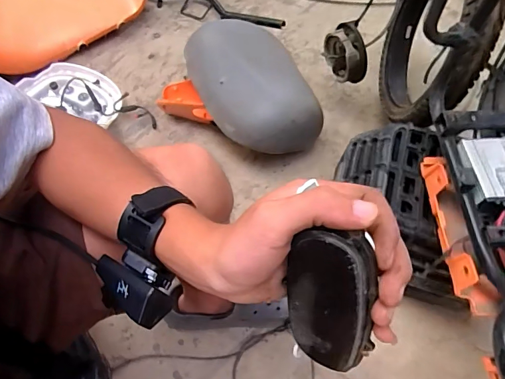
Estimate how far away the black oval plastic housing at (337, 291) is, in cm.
25.6
